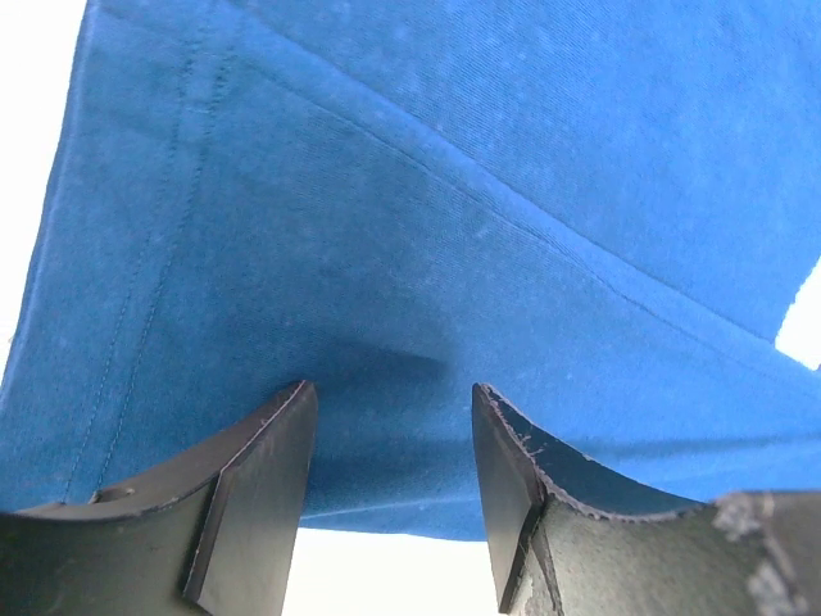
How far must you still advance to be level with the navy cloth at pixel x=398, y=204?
32 mm along the approach axis.
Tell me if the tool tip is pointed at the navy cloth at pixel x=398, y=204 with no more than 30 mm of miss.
No.
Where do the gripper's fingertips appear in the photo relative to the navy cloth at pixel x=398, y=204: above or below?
In the photo, the gripper's fingertips are below the navy cloth at pixel x=398, y=204.
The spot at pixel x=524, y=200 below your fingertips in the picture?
No.
